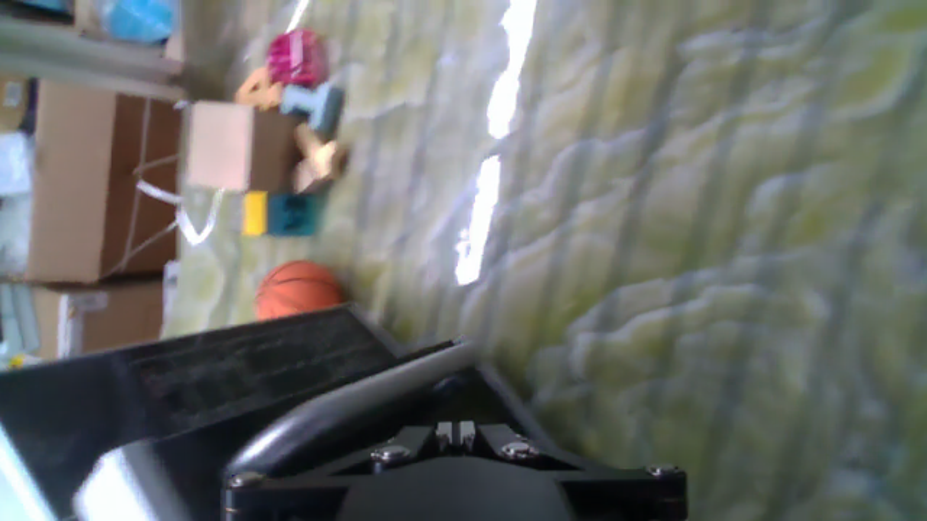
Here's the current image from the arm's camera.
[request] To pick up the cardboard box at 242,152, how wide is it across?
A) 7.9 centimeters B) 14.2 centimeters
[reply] A
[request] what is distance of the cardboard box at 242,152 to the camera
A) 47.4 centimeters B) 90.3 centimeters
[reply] A
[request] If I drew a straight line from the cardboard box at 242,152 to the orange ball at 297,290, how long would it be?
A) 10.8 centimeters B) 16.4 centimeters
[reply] A
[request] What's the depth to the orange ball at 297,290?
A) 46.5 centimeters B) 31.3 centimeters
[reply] A
